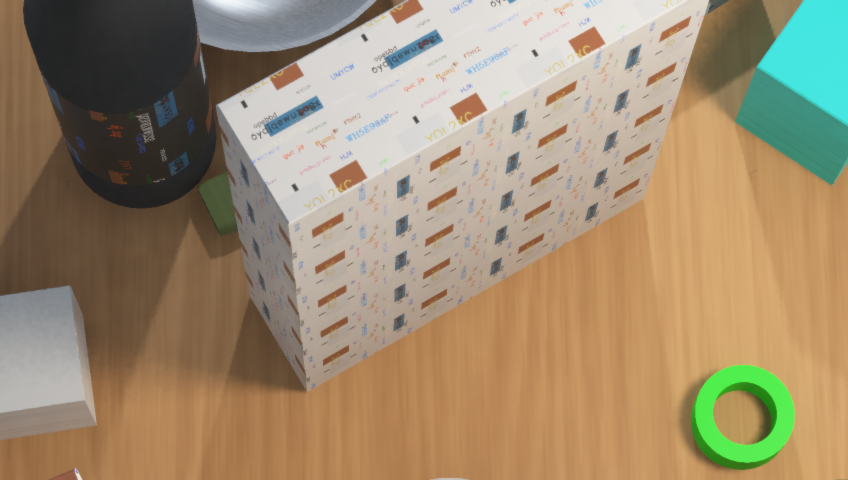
<question>The box @ column 441, row 158 is how far from the camera? A rough figure will do. Answer in a sentence.</question>
<answer>I'd say 1.1 metres.</answer>
<question>which is nearer, the spot at column 217, row 191 or the spot at column 437, row 145
Tell me briefly.</question>
<answer>The spot at column 437, row 145, it seems.</answer>
<question>Depth estimate for the spot at column 501, row 90, please. A rough figure will do. Answer in a sentence.</question>
<answer>I'd estimate 1.1 metres.</answer>
<question>Give the 3D distance separating the box @ column 441, row 158 and the spot at column 217, row 191. A rough figure will do. Tell me briefly.</question>
<answer>roughly 0.3 metres</answer>
